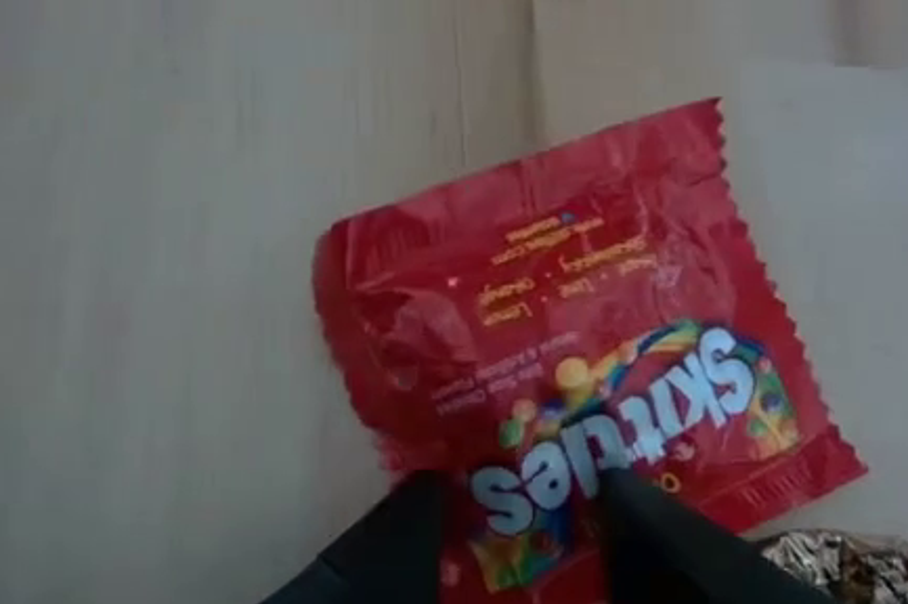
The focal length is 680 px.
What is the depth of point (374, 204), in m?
0.12
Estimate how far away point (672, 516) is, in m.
0.09
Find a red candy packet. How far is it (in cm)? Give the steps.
Position in the image: (560, 328)
Endpoints: (384, 452), (784, 312)
Apparent size = sqrt((784 - 384)^2 + (452 - 312)^2) = 424 px
Actual size: about 7.2 cm
Depth = focal length * actual size / apparent size = 680 * 7.2 / 424 = 11.5 cm
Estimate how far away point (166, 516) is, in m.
0.10
